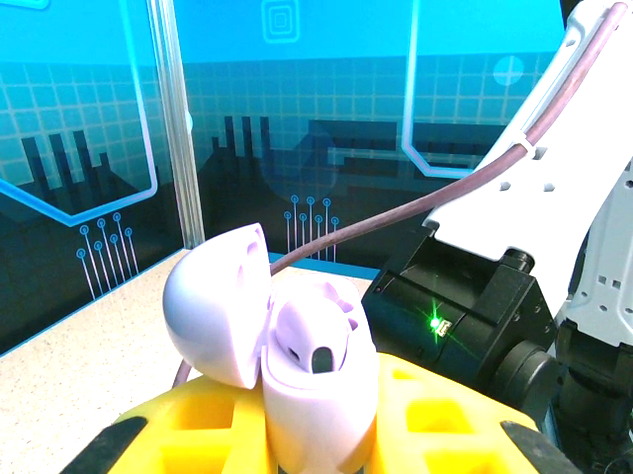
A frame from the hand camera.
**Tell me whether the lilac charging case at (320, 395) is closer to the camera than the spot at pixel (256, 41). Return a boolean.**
true

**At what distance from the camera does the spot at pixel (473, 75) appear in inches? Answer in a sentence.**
It's about 24.6 inches away.

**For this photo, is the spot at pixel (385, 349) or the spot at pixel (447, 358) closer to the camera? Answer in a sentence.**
The nearer one is the spot at pixel (447, 358).

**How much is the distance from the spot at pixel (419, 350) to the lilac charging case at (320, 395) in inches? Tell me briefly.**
~4.5 inches

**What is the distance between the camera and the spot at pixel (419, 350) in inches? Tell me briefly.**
Roughly 6.3 inches from the viewpoint.

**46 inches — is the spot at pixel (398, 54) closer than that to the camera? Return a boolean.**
true

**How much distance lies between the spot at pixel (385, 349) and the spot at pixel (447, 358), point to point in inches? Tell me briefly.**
1.3 inches

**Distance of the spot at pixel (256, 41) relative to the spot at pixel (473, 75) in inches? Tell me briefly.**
Straight line: 15.9 inches.

